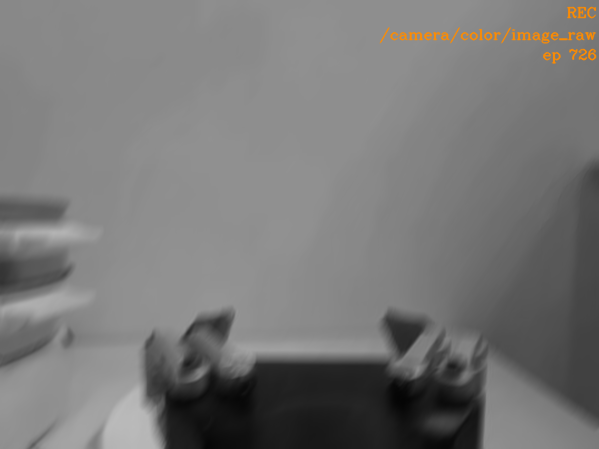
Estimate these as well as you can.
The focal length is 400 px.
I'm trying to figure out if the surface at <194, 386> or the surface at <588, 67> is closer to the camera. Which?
the surface at <194, 386>

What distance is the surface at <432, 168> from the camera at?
around 0.701 m

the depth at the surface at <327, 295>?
around 0.696 m

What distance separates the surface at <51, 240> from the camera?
around 0.332 m

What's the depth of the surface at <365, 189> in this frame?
around 0.691 m

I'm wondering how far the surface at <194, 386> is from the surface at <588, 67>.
around 0.866 m

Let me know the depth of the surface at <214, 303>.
around 0.675 m

